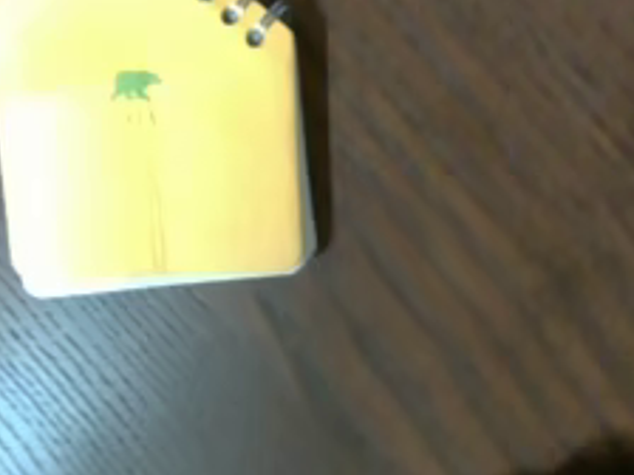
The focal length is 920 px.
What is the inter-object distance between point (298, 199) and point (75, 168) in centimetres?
5.9

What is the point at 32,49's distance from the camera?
0.24 m

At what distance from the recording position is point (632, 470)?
252 mm

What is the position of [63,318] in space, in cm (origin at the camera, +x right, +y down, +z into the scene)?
(-7.4, 2.3, 26.0)

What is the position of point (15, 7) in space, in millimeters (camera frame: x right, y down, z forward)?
(-79, -61, 237)

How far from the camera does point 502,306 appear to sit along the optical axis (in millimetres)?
251

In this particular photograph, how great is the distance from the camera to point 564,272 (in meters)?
0.25

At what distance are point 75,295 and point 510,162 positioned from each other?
0.404ft

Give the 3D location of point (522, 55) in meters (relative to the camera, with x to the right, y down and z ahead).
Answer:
(0.049, -0.045, 0.246)

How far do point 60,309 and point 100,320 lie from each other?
0.49 inches

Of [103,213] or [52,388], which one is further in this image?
[52,388]

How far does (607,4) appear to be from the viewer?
244mm

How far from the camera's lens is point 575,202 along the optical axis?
9.76 inches

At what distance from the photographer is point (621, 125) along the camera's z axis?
24.6 cm

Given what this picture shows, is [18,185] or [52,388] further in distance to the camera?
[52,388]

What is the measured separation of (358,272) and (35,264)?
0.09 metres

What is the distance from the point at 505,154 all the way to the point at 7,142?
130 millimetres

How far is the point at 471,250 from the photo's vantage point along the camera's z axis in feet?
0.82

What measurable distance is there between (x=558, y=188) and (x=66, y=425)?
150 mm

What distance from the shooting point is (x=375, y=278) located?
253 mm
